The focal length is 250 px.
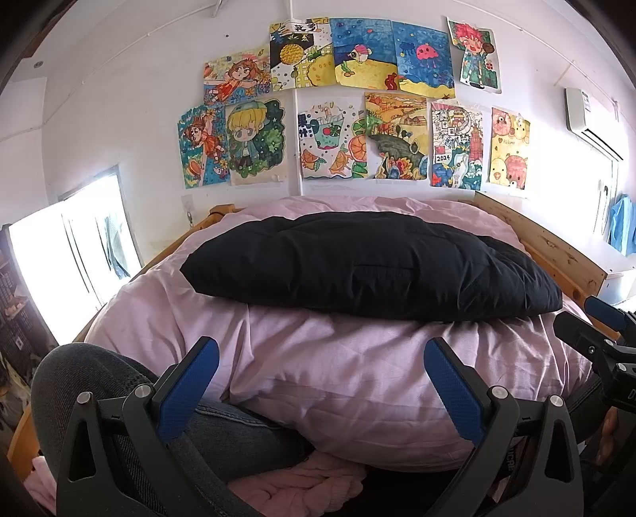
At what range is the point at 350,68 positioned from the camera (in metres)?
0.671

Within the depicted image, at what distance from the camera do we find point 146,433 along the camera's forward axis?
0.142ft

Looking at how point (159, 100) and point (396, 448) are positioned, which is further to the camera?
point (159, 100)

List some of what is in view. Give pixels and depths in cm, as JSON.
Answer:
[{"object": "folded black padded garment", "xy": [370, 262], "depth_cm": 24.3}, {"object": "pink duvet", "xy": [318, 358], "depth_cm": 25.0}]

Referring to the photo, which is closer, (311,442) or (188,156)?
(311,442)

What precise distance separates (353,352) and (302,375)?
0.060 meters

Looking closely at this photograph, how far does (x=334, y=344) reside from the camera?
0.262m

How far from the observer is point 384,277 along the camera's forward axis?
24.0 centimetres

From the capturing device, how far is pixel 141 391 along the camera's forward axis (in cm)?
6.1

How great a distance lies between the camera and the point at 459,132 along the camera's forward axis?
30.04 inches

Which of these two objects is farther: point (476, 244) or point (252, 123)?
point (252, 123)

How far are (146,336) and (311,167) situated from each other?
823 millimetres

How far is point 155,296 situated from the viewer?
0.993 feet

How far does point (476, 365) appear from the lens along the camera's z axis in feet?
0.759

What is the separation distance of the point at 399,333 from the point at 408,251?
0.103 meters

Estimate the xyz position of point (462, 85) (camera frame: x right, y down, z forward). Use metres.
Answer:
(0.589, -0.746, 0.653)

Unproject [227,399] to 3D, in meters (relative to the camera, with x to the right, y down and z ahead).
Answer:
(-0.114, 0.164, 0.256)

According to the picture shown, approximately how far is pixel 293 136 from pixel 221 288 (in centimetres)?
78.5
